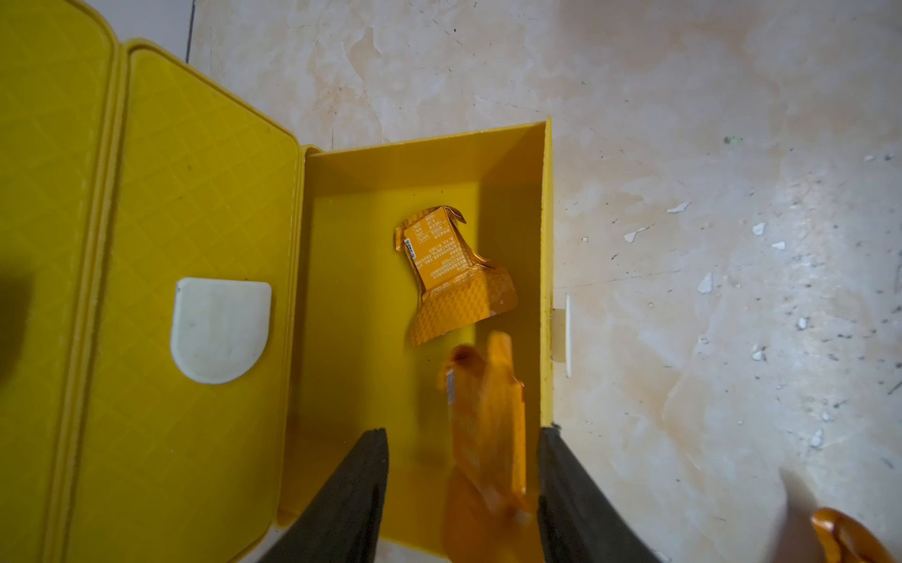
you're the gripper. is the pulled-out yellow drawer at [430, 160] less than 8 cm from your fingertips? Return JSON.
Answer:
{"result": false}
